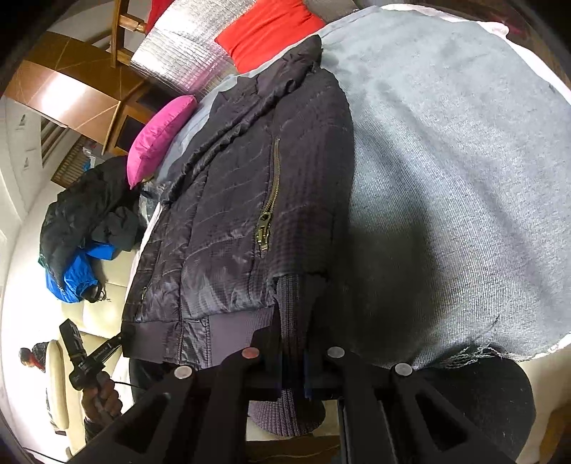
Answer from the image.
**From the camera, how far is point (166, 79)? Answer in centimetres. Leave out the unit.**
75.2

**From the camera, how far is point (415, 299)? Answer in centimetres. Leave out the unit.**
11.7

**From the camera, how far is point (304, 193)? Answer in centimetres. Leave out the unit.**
13.8

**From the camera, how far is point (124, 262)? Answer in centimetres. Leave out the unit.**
72.4

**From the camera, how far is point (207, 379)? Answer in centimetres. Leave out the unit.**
6.8

